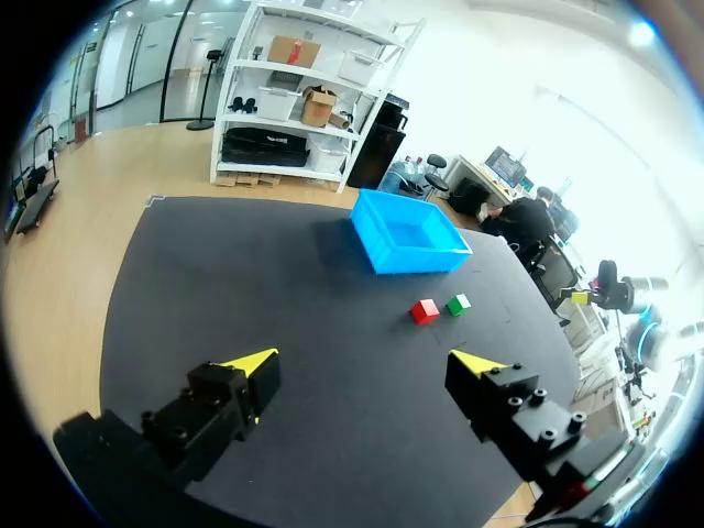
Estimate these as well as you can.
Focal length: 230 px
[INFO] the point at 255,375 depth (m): 0.08
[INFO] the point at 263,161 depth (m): 1.52
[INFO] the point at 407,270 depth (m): 0.43
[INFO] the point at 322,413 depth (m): 0.22
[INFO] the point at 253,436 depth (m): 0.17
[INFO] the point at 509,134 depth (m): 2.33
